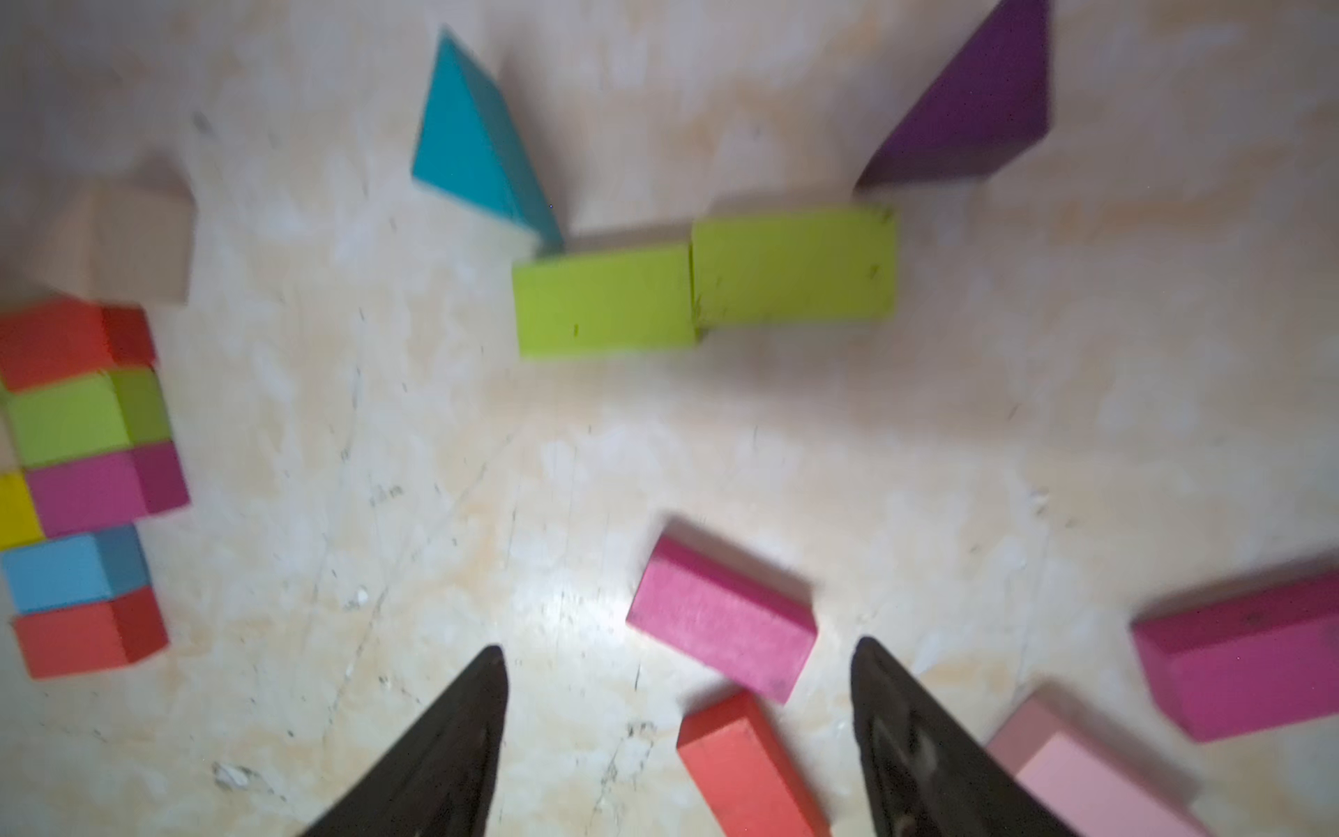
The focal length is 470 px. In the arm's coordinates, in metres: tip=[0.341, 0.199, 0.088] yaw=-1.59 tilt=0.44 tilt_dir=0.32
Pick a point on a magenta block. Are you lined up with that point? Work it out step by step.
Magenta block: at (708, 612)
Spot straight below the gripper: (704, 557)
Gap right in the image ≈ 0.002 m
Gap up in the image ≈ -0.016 m
Image right, in the arm's axes = (cos(yaw), sin(yaw)) = (cos(-1.59), sin(-1.59)) = (-0.019, -1.000)
Image up, in the arm's axes = (-sin(yaw), cos(yaw)) = (1.000, -0.019)
Move = gap right · image right + gap up · image up = 0.002 · (-0.019, -1.000) + (-0.016) · (1.000, -0.019) = (-0.016, -0.002) m
New position = tip + move = (0.341, 0.199) + (-0.016, -0.002) = (0.325, 0.197) m
Distance to move = √((-0.016)² + (-0.002)²) = 0.016 m
Lined up (within 0.02 m)? 0.016 < 0.02, so yes
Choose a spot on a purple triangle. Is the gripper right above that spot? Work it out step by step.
Purple triangle: at (978, 117)
Spot straight below the gripper: (704, 557)
Gap right in the image ≈ 0.071 m
Gap up in the image ≈ 0.119 m
Image right, in the arm's axes = (cos(yaw), sin(yaw)) = (cos(-1.59), sin(-1.59)) = (-0.019, -1.000)
Image up, in the arm's axes = (-sin(yaw), cos(yaw)) = (1.000, -0.019)
Move = gap right · image right + gap up · image up = 0.071 · (-0.019, -1.000) + 0.119 · (1.000, -0.019) = (0.118, -0.073) m
New position = tip + move = (0.341, 0.199) + (0.118, -0.073) = (0.459, 0.126) m
Distance to move = √(0.118² + (-0.073)²) = 0.139 m
Lined up (within 0.02 m)? 0.139 ≥ 0.02, so no
